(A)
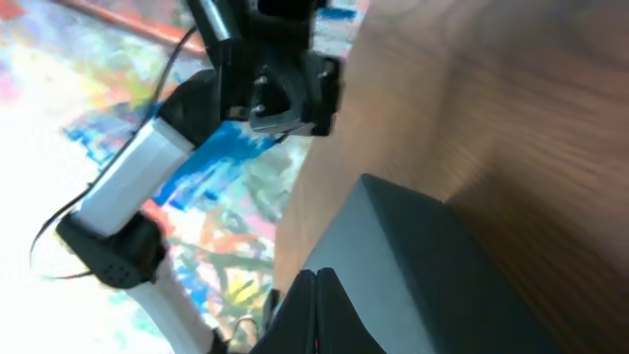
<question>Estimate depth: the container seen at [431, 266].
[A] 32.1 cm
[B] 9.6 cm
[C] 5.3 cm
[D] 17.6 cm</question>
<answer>[D]</answer>
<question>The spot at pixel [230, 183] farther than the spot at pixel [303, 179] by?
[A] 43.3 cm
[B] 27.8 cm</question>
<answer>[A]</answer>
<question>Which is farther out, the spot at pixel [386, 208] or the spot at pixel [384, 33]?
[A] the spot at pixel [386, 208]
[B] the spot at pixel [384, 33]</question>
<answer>[B]</answer>
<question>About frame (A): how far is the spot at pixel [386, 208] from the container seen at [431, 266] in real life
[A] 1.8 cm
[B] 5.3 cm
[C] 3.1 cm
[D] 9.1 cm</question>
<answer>[B]</answer>
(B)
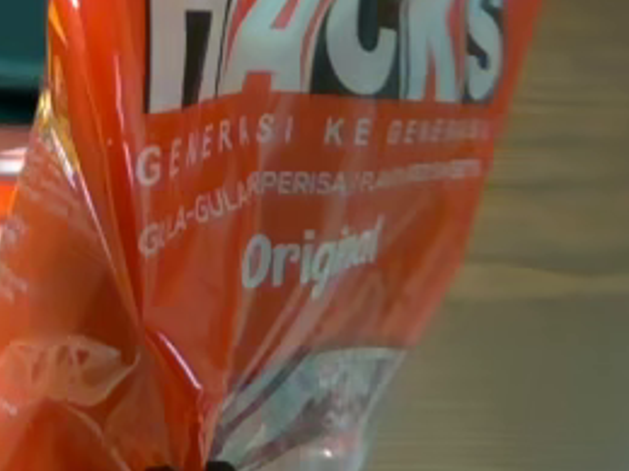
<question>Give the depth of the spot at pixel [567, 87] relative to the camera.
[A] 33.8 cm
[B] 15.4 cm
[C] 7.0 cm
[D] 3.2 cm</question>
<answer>[A]</answer>
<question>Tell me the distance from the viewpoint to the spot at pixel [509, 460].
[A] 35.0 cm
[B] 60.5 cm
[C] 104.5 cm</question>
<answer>[A]</answer>
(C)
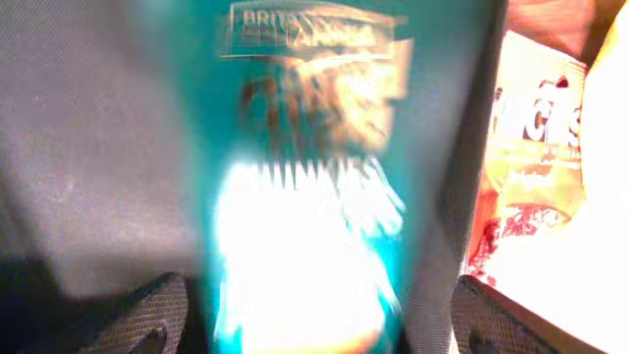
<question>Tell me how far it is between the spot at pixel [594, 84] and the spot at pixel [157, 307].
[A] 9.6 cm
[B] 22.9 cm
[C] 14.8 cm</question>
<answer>[B]</answer>
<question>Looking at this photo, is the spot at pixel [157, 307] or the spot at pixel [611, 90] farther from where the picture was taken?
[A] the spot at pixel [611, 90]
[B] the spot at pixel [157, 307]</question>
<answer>[A]</answer>
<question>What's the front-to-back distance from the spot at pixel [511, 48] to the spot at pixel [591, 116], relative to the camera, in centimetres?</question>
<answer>2.5 cm</answer>
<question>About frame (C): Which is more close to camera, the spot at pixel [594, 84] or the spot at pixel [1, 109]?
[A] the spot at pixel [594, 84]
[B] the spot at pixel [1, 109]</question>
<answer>[B]</answer>
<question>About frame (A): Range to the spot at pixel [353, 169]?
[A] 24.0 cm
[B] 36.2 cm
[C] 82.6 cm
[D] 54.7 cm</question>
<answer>[D]</answer>
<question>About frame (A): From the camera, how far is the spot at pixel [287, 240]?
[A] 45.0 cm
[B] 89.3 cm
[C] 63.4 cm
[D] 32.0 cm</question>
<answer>[B]</answer>
